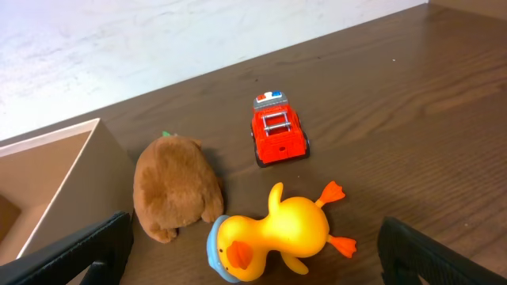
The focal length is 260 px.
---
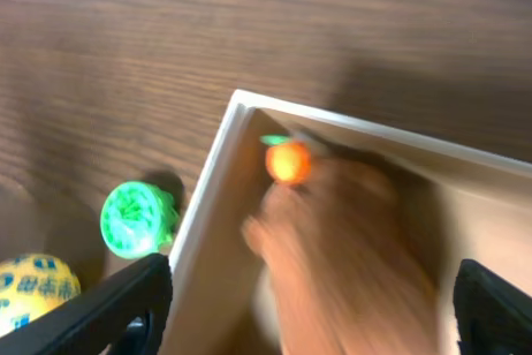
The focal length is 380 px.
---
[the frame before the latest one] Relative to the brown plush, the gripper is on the right.
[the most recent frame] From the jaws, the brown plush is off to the right as seen in the photo.
